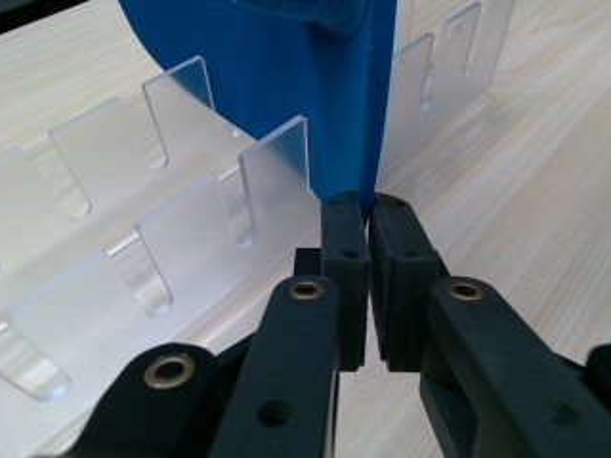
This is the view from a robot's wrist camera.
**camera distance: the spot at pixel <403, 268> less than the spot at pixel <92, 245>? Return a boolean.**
True

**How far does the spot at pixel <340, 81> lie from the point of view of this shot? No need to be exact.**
0.12 metres.

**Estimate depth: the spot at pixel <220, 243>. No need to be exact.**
0.16 metres.

